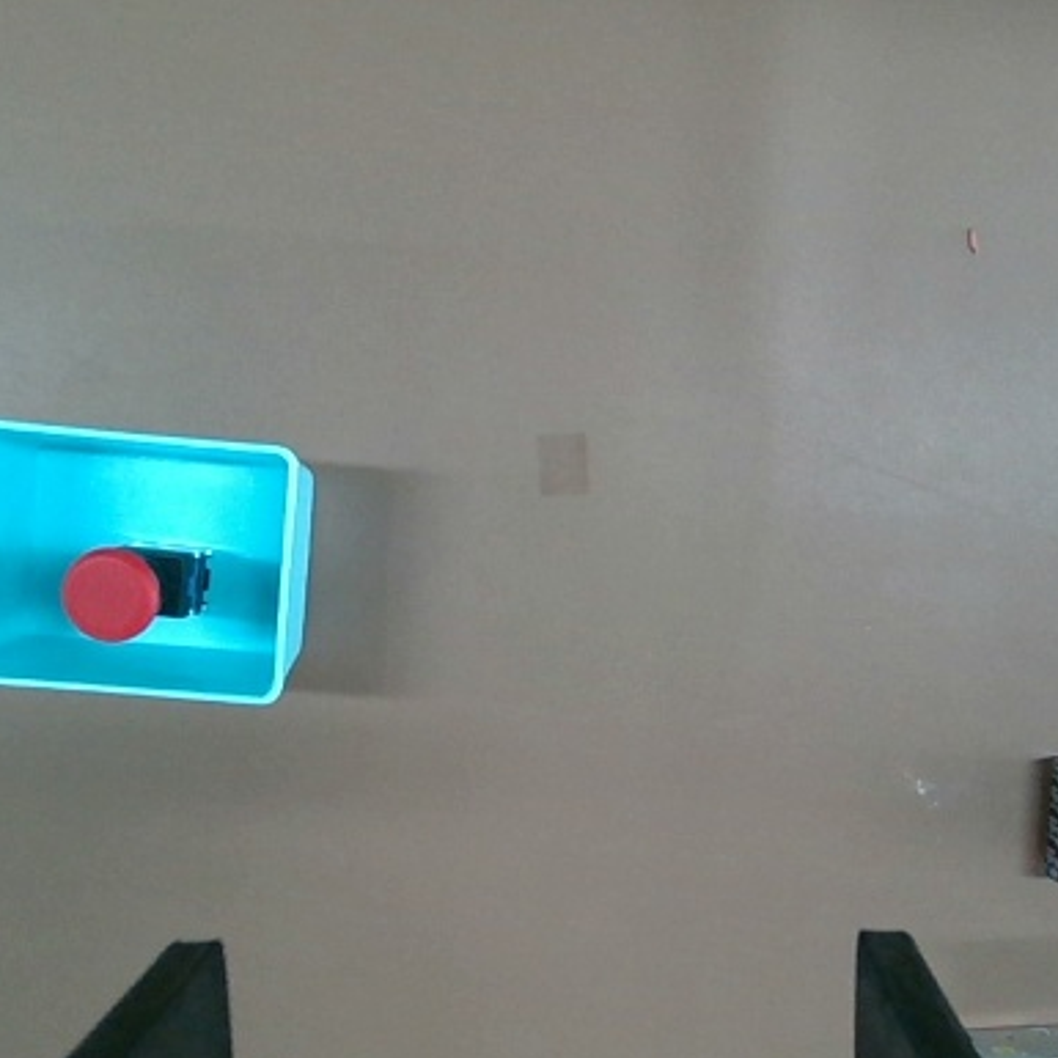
In reality, the red cap near (108, 586) is 3.8 cm wide.
The z-distance from the camera to the red cap near (108, 586) is 42.8 cm.
